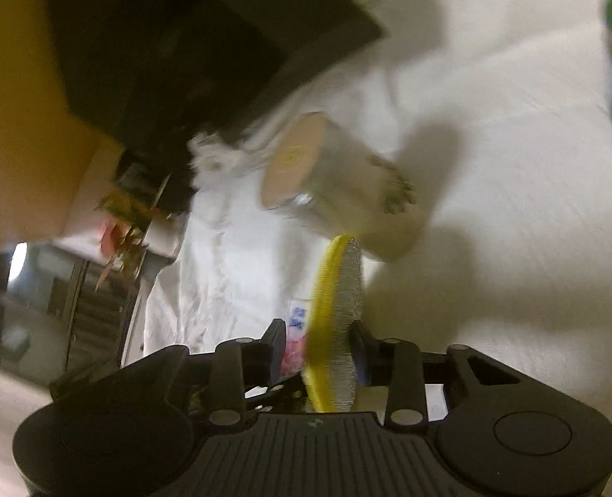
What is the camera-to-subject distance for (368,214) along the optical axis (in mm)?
195

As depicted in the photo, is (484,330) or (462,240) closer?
(484,330)

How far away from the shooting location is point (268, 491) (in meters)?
0.038

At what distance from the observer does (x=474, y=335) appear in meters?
0.154

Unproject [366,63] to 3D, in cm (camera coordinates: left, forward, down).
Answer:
(-6.1, 27.9, -19.3)

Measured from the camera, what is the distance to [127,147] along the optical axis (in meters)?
0.697

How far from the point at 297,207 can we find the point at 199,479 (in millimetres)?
160

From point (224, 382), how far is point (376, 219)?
0.154 meters

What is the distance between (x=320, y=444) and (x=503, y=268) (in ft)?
0.506

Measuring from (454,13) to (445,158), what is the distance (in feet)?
0.455

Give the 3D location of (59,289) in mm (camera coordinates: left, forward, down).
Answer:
(2184, 2101, 342)

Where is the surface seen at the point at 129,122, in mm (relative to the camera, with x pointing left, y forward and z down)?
(368, 535, -262)

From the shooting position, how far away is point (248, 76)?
305 millimetres

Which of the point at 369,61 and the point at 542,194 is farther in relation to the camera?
the point at 369,61

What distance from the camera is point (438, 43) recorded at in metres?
0.219

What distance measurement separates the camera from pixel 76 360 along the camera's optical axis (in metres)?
2.161

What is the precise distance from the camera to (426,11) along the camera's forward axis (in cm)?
20.2

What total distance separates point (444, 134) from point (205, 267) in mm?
426

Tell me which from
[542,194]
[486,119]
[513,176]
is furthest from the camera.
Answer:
[486,119]

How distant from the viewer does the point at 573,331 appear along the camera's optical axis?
107 millimetres

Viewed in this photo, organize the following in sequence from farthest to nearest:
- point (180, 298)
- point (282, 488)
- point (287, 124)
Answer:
point (180, 298)
point (287, 124)
point (282, 488)

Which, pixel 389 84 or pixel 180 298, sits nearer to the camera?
pixel 389 84

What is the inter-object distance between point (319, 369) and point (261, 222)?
0.258 meters
